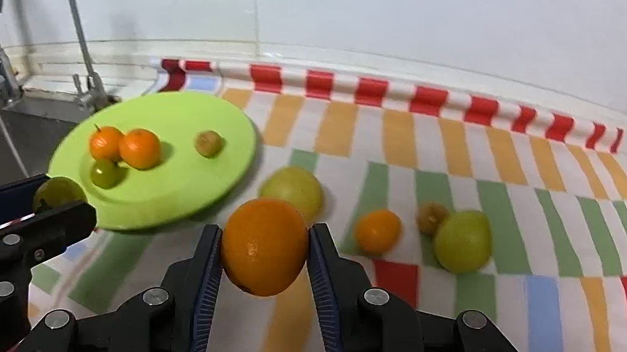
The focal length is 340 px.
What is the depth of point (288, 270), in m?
0.108
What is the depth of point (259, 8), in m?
0.401
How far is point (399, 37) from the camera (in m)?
0.369
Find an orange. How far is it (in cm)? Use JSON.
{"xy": [264, 244], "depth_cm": 10.7}
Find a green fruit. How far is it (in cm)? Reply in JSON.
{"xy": [464, 239], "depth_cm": 19.7}
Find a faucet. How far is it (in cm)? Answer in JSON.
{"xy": [1, 81], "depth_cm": 48.7}
